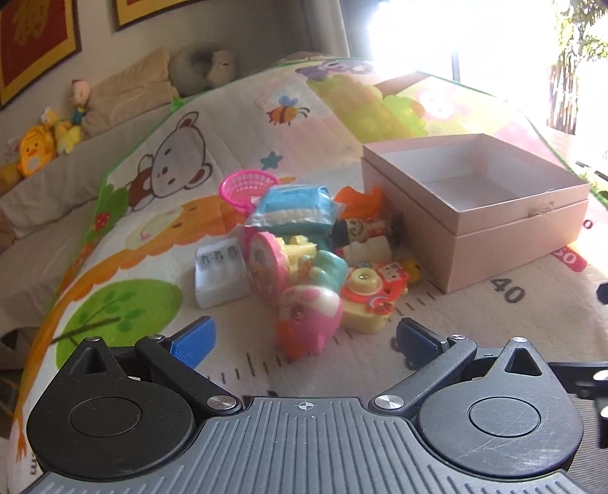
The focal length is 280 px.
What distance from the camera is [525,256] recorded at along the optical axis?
19.3cm

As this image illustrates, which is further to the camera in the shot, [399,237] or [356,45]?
[356,45]

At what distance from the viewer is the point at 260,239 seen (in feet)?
0.675

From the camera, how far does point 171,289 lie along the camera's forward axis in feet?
0.843

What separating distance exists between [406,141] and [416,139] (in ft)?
0.052

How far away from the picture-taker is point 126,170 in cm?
62.8

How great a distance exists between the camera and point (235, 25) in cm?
99.5

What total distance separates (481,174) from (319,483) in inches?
17.19

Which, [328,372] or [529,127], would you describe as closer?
[328,372]

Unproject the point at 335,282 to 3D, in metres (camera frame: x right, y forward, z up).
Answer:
(0.019, 0.176, -0.020)

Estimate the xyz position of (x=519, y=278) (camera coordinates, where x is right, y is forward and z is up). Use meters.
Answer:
(0.180, 0.190, -0.023)

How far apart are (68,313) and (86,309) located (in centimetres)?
3.6

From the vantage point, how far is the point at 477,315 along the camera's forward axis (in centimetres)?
17.3

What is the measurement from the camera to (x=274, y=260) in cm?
18.9

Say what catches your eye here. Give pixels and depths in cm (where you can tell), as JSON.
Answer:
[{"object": "beige fabric sofa", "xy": [45, 198]}, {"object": "open box", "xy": [474, 212], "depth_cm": 16.0}, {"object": "window", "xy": [474, 34]}, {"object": "yellow plush duck toy", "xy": [34, 153]}, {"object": "tan cushion", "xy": [129, 91], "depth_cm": 91.8}]

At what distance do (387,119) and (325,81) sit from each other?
15.9cm

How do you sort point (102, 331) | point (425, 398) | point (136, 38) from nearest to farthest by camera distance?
point (425, 398)
point (102, 331)
point (136, 38)

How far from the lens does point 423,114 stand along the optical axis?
0.454 metres
